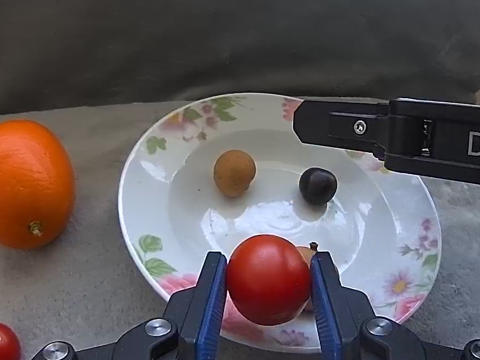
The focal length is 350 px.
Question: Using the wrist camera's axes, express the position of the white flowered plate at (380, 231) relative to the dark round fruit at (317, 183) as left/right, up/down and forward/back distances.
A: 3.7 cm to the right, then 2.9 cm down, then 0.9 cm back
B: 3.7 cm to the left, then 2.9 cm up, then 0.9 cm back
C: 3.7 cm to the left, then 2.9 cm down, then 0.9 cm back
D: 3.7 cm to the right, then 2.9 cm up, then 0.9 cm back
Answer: A

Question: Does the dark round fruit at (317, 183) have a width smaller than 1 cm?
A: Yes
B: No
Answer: B

